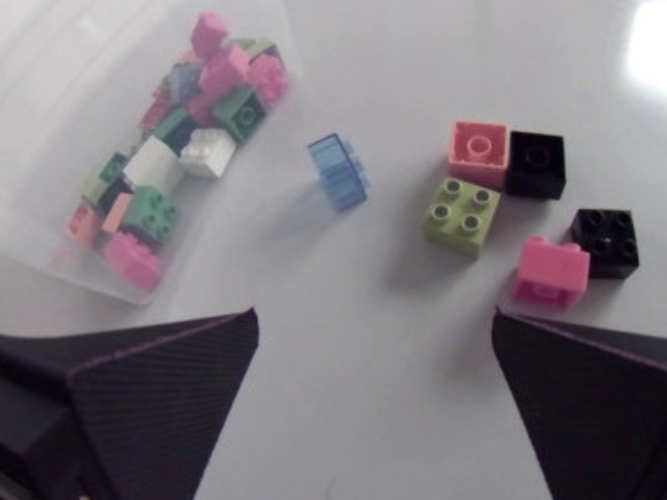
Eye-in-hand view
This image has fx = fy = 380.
Measured from the camera, the point at (373, 353) is 18.6 centimeters away.
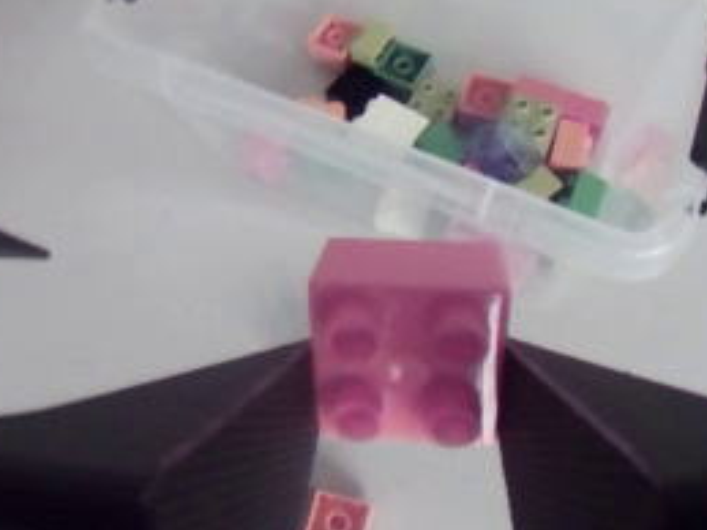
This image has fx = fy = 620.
Measured from the camera, the pink brick near (413, 337) is 9.6 centimeters away.
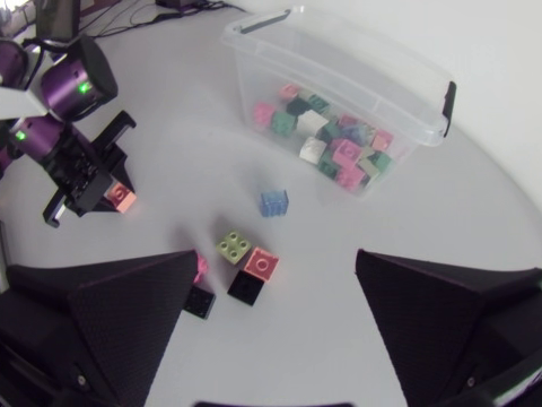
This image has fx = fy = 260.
Measured from the camera, the point at (425, 51) is 43.3 centimeters away.
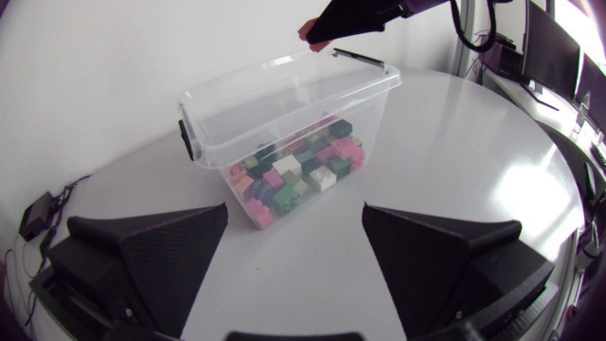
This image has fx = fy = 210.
Measured from the camera, the point at (156, 210) is 33.8 centimeters away.
